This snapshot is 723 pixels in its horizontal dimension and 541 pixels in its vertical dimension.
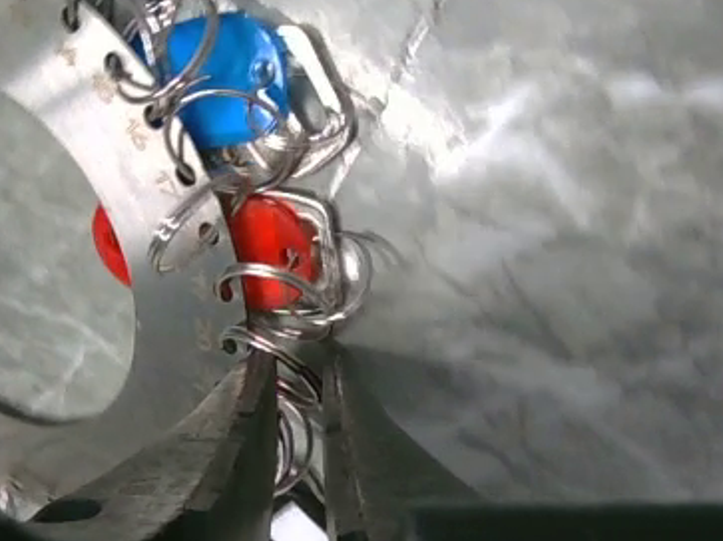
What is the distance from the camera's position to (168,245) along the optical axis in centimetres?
14.9

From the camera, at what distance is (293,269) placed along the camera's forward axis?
0.14m

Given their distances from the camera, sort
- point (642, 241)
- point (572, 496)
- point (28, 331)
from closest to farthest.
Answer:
point (642, 241) < point (572, 496) < point (28, 331)

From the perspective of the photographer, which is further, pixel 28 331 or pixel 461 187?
pixel 28 331

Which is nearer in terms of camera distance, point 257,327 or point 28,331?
point 257,327

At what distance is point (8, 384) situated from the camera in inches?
7.60

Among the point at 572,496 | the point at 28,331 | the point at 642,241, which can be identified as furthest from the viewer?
the point at 28,331

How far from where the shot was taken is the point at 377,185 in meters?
0.13

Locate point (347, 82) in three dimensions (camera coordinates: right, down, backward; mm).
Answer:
(-2, -31, -129)

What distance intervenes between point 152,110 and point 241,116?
0.02 meters

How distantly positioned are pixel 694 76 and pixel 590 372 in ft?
0.16

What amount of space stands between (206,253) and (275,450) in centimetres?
3.9

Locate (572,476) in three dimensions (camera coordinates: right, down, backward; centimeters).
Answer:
(3.7, 3.6, -14.0)

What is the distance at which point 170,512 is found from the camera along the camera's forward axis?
0.07 m

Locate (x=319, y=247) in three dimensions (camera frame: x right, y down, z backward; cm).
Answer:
(-0.8, -0.4, -14.1)

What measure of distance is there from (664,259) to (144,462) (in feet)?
0.27

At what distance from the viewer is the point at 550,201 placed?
0.12 meters

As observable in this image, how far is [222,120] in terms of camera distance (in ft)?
0.45

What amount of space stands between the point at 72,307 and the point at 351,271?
2.81 inches

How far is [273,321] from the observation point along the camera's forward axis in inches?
5.93

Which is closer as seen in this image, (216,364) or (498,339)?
(498,339)

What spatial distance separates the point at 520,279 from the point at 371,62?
0.04 metres

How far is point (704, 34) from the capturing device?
0.353ft
